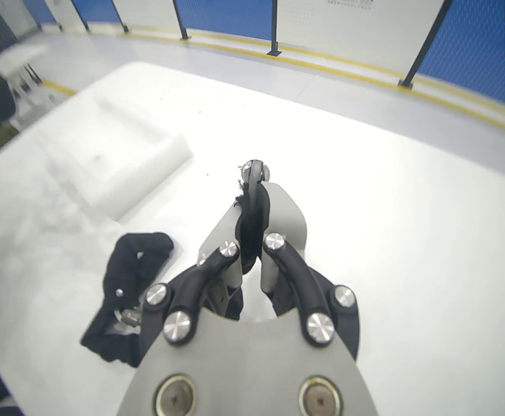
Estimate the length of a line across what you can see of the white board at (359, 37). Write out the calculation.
True size ~ 144.4 cm
Edges: (277, 37), (425, 37)
Apparent size = 425 - 277 = 148 px
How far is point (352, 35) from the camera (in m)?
1.72
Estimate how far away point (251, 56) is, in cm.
217.7
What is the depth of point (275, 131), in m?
0.34
